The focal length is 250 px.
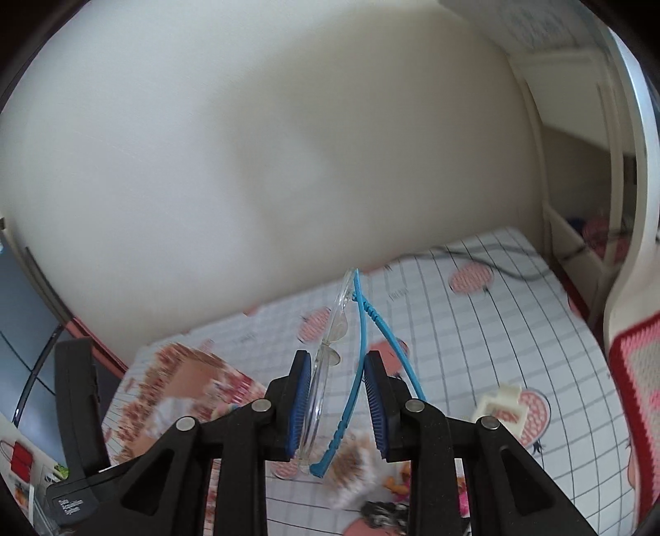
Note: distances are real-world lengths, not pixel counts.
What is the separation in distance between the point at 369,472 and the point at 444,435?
0.612ft

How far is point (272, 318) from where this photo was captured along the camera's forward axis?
0.497 meters

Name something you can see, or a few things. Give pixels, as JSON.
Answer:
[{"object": "dark cable", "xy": [504, 271]}]

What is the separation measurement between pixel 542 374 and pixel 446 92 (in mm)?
409

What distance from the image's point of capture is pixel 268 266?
0.561m

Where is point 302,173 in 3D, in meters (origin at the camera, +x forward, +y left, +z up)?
(0.410, 0.057, 0.207)

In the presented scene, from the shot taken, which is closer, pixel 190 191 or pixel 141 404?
pixel 141 404

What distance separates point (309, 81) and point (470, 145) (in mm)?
281

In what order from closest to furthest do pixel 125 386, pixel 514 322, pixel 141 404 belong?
pixel 514 322 → pixel 141 404 → pixel 125 386

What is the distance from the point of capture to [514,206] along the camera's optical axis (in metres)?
0.373

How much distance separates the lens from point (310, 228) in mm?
482

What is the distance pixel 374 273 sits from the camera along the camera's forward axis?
0.447 m

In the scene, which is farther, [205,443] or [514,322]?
[514,322]

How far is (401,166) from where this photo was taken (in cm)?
37.7

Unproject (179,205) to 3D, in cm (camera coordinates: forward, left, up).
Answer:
(47.7, 35.5, 19.7)

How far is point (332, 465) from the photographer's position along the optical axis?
0.687 ft

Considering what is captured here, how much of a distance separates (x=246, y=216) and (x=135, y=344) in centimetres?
116.4

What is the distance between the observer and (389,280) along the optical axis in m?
0.414
